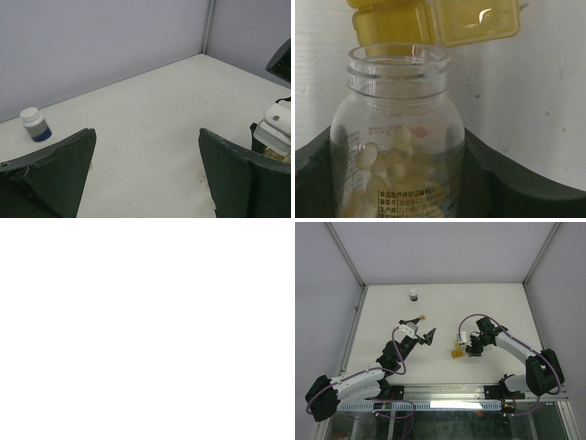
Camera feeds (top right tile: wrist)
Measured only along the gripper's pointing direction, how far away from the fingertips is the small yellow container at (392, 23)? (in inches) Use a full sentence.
The forward distance from the fingertips along the gripper's axis to the small yellow container at (392, 23) is 2 in.
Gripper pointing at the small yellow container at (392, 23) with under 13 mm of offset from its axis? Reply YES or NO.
NO
